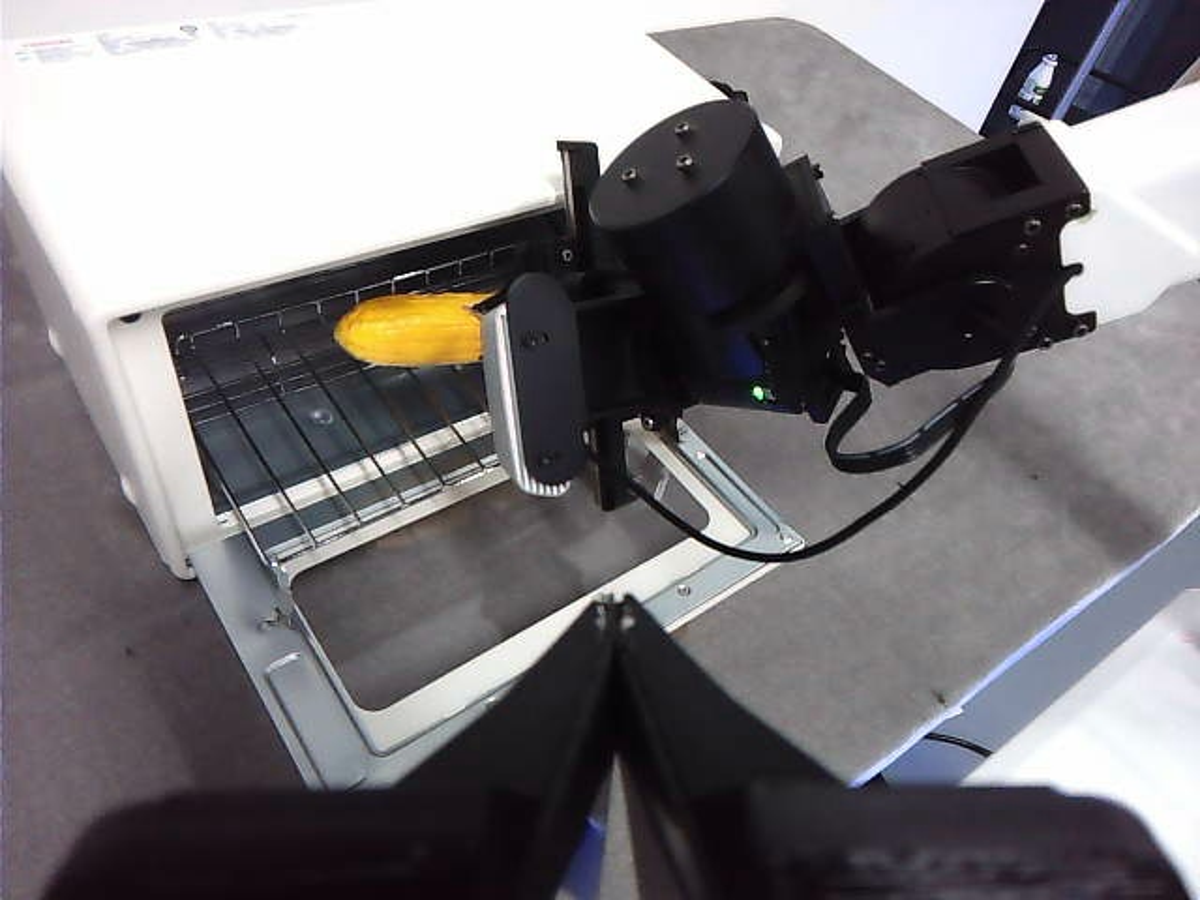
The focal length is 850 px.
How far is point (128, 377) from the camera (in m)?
0.329
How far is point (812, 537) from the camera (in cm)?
55.5
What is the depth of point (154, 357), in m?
0.329
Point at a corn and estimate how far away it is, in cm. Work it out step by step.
Position in the image: (402, 329)
Endpoints: (411, 294), (414, 365)
Apparent size = sqrt((414 - 411)**2 + (365 - 294)**2) = 71 px
Physical size ~ 2.9 cm
Distance from the camera = focal length * physical size / apparent size = 850 * 2.9 / 71 = 34.7 cm
